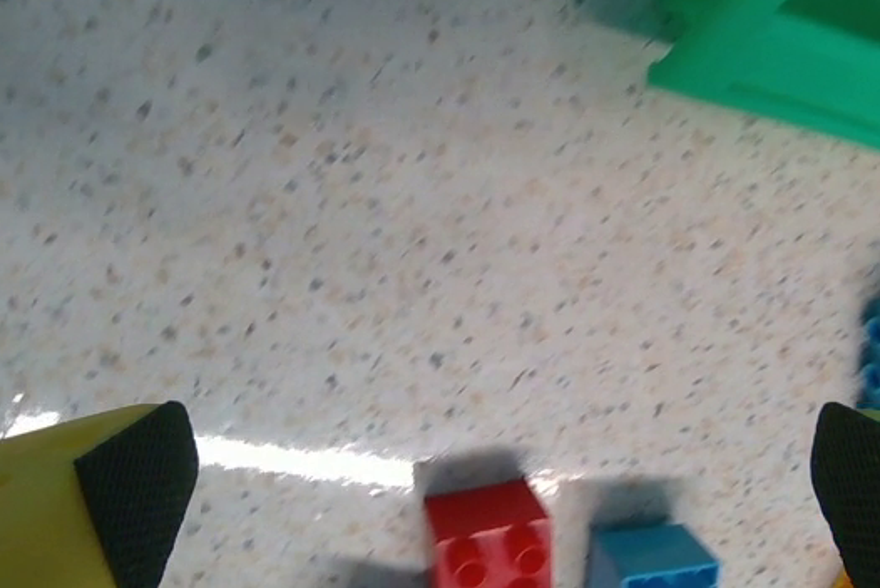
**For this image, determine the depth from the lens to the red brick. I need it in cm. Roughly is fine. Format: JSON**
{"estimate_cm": 17}

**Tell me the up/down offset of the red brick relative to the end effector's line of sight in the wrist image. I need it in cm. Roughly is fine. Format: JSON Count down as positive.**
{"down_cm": 8}

